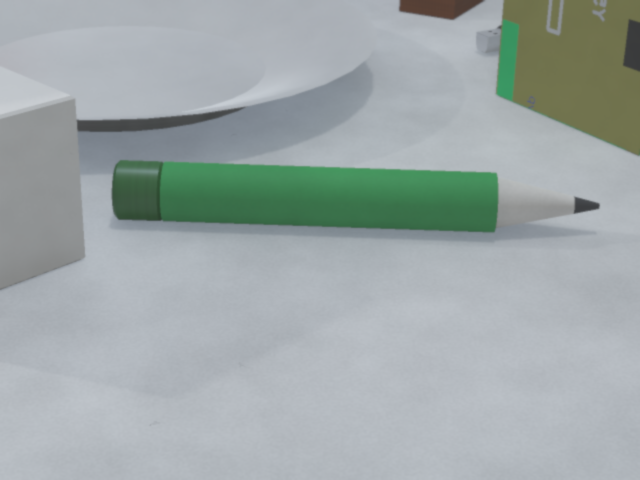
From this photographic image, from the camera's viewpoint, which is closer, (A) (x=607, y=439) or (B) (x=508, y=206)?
(A) (x=607, y=439)

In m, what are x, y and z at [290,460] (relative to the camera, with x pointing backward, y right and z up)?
(-0.280, -0.006, -0.047)

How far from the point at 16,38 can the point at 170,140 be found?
125 mm

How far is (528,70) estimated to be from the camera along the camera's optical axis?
1.570 feet

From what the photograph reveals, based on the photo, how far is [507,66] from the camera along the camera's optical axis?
1.600ft

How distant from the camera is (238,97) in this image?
474mm

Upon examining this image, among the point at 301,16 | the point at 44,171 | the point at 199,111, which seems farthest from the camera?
the point at 301,16

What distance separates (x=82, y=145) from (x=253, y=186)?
0.09 meters

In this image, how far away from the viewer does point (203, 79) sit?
49.5cm

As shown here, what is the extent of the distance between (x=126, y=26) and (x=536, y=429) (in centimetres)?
32.4

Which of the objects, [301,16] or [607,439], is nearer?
[607,439]

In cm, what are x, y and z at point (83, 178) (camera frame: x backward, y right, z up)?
(-41.6, -7.6, 2.0)

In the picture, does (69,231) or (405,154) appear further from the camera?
(405,154)

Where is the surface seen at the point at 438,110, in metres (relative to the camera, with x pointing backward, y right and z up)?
(-0.481, 0.044, 0.048)

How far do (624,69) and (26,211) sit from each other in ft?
0.69

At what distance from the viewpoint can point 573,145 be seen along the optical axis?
17.78 inches

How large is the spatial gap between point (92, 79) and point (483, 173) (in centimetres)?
18.0

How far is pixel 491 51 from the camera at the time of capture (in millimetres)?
542

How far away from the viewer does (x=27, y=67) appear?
0.50 m

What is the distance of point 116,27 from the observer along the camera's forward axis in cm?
55.5

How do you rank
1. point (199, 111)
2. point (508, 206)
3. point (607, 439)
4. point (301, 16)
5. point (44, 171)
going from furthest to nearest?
point (301, 16) > point (199, 111) > point (508, 206) > point (44, 171) > point (607, 439)

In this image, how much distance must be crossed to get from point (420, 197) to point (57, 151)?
10.4 cm

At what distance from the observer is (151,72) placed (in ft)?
1.65
